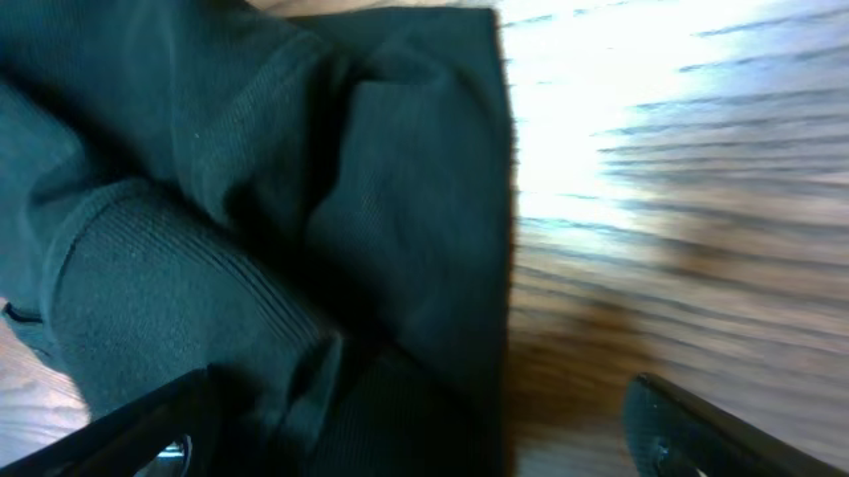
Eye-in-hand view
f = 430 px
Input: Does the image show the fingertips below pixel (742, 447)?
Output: no
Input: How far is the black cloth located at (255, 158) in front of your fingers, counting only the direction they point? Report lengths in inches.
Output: 2.3
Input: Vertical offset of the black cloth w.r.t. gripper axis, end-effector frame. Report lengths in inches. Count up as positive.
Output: +1.5
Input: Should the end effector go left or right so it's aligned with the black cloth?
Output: left
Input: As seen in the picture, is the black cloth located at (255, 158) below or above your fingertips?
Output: above
